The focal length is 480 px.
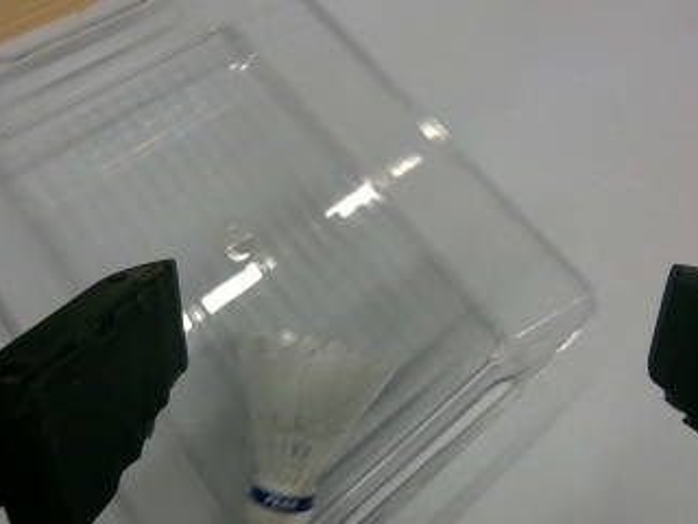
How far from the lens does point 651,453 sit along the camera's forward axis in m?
0.216

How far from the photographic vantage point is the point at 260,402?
207mm

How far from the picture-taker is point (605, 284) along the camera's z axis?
245 mm

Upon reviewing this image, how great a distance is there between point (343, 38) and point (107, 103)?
0.141m

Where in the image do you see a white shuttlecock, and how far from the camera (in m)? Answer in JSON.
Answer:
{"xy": [297, 422], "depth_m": 0.204}

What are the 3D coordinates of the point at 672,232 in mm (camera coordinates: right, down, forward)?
(184, -17, 258)

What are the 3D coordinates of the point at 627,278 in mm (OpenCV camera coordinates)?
(150, 9, 247)

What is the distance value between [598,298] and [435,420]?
0.359 feet

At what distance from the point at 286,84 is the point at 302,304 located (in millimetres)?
132

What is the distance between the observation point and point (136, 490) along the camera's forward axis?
0.663ft

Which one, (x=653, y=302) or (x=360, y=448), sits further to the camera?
(x=653, y=302)

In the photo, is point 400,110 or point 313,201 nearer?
point 313,201

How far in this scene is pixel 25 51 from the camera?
0.899ft

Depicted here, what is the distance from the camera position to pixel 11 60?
0.272 m

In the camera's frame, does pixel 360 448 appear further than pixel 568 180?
No

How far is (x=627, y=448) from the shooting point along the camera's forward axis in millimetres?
217

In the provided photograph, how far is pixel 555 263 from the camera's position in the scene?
0.247 m

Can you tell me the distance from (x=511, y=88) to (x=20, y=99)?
0.279m
